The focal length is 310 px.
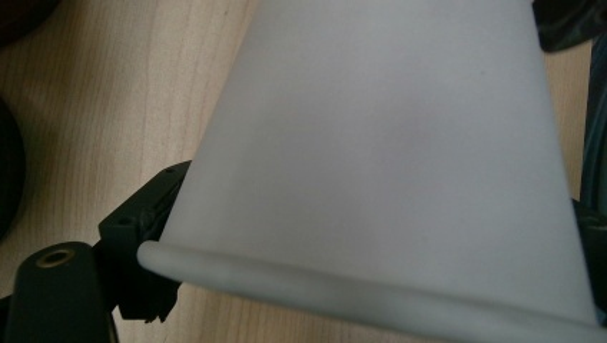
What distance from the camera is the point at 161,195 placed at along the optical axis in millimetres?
71

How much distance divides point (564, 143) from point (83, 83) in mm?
261

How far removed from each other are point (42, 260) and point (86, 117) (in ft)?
0.336

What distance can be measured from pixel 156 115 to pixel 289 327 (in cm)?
12.0

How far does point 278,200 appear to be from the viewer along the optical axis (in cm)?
6.0

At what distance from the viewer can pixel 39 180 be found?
134mm

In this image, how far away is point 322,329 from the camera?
0.153 meters

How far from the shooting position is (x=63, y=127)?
13.7 cm

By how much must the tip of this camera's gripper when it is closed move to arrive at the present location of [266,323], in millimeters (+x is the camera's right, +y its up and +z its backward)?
(-27, -71, -37)

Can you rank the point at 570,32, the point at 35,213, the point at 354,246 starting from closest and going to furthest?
the point at 354,246, the point at 570,32, the point at 35,213

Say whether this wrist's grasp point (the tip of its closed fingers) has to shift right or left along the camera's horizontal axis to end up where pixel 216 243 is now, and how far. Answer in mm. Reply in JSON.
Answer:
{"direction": "left", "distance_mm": 26}

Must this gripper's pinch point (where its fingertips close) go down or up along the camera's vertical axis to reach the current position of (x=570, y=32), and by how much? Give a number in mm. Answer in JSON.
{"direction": "up", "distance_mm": 35}

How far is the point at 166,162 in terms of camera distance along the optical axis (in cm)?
14.4

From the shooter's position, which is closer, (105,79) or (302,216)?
(302,216)

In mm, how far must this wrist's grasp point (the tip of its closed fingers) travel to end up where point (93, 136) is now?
110

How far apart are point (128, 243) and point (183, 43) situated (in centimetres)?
11.8

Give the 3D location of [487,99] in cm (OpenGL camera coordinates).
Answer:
(3.7, 1.4, -6.1)

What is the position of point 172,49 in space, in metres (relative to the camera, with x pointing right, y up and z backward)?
(-0.063, 0.059, -0.148)

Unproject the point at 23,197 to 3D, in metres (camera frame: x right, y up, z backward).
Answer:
(-0.121, -0.011, -0.133)

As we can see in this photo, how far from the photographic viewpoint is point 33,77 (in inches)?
5.37

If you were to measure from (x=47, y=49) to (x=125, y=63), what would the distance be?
32 mm

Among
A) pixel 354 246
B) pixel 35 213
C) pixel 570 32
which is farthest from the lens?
pixel 35 213

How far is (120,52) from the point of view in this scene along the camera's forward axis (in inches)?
5.65

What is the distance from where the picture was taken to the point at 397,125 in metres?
0.061

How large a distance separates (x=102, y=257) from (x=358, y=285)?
0.169 ft

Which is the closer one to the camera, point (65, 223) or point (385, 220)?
point (385, 220)
